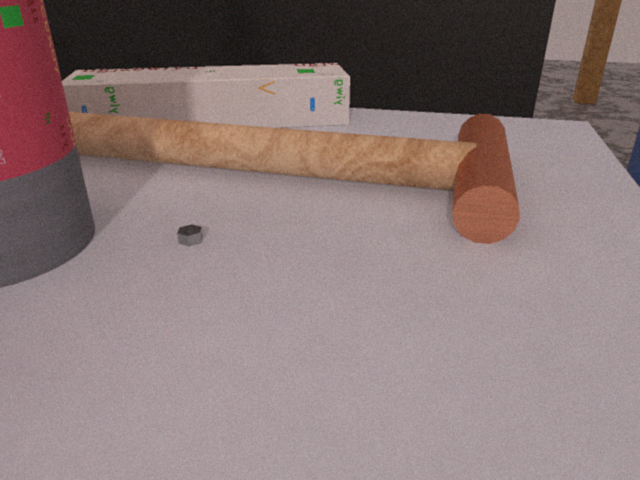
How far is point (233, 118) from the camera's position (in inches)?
14.23

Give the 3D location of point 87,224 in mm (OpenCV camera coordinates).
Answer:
(-98, -7, 223)

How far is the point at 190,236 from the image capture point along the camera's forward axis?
0.22 metres

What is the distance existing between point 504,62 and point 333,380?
59.7 cm

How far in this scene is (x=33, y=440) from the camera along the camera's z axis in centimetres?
13.4

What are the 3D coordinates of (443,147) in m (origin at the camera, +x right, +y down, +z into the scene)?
(0.061, -0.046, 0.260)

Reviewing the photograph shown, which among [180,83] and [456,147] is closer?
[456,147]

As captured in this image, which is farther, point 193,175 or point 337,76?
point 337,76

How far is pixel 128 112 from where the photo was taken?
13.76 inches

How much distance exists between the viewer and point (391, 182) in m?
0.27

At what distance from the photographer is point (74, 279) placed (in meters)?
0.20

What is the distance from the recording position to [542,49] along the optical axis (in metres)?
0.63

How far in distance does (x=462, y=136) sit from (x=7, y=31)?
21.6 centimetres

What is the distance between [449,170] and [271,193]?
9.0 centimetres

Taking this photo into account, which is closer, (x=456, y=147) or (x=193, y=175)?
(x=456, y=147)

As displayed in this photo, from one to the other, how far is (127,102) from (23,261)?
18.0 cm

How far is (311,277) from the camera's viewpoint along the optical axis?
20.1 centimetres
